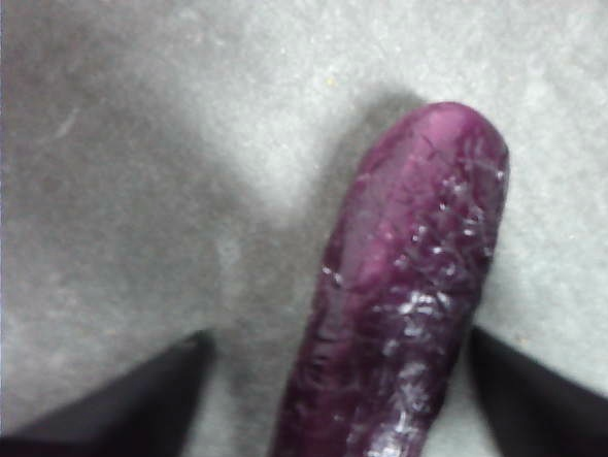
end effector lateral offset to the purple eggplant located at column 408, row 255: right 0.016m
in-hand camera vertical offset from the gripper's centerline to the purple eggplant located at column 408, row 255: up 0.033m
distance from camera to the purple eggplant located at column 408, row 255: 0.106m
